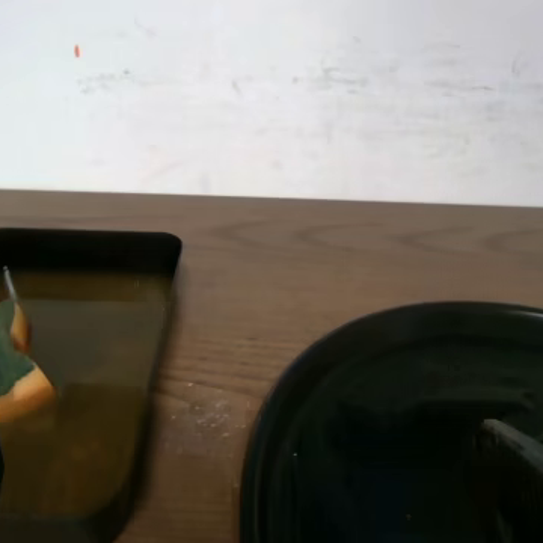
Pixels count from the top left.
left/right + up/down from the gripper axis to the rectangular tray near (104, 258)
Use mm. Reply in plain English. To center the rectangular tray near (104, 258) on the tool axis, the gripper moves 118 mm to the left and 111 mm down.
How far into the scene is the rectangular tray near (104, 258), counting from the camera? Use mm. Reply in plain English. Along the camera's viewing axis, the rectangular tray near (104, 258) is 442 mm out.
